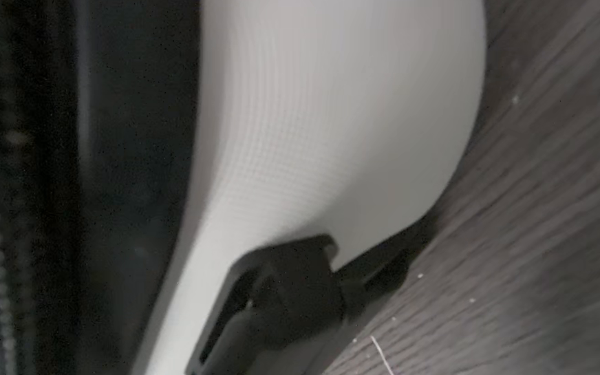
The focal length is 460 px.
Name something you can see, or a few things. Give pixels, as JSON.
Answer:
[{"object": "black corner guard", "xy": [269, 331]}]

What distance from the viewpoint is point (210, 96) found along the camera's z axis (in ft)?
0.207

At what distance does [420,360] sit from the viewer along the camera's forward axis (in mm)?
139

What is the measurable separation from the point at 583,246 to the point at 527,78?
0.121 feet

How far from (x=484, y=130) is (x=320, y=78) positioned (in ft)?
0.206

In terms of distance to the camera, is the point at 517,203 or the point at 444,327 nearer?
the point at 517,203

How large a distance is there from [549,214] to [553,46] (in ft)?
0.113

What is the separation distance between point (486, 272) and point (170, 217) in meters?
0.087

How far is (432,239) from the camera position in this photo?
0.133 metres

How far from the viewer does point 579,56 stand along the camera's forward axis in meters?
0.097

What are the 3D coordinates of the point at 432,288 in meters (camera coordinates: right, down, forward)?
(0.038, 0.028, 0.133)

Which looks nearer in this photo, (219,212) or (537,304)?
(219,212)

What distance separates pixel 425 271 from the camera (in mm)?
135

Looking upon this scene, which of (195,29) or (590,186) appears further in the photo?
(590,186)

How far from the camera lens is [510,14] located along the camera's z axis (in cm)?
10.9

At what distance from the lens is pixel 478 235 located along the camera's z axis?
120mm

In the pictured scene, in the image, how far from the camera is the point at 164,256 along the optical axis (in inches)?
2.65

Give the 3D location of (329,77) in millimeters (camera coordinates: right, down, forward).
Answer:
(4, -16, 72)
